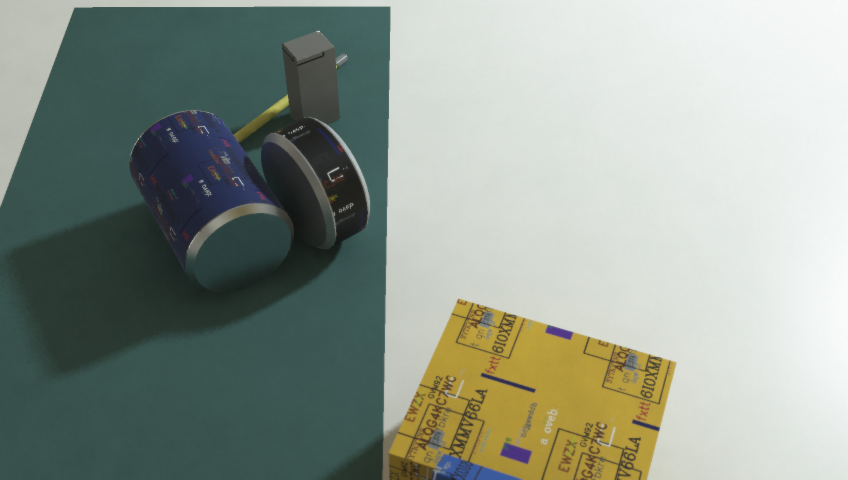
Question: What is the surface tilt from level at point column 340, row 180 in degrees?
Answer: 49

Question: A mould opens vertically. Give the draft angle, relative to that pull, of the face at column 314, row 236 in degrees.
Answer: 0

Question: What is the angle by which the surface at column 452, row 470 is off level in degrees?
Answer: 31

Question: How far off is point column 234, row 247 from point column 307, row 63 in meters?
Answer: 0.166

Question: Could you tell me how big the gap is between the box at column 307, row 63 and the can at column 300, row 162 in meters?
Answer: 0.056

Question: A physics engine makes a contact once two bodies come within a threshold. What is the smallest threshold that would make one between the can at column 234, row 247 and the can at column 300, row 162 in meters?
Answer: 0.005

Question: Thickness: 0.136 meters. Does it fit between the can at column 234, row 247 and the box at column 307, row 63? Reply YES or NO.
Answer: NO

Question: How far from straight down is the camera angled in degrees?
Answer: 42

